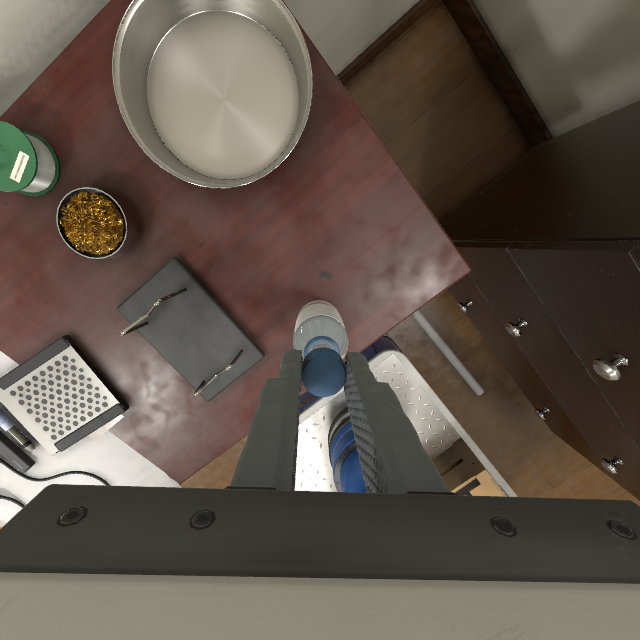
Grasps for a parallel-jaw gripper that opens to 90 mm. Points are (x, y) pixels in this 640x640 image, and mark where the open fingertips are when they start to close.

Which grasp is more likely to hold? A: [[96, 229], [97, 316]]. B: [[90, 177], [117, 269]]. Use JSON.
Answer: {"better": "B", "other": "finger_hits_object"}

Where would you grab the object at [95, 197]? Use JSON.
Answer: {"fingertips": [[100, 176], [106, 270]]}

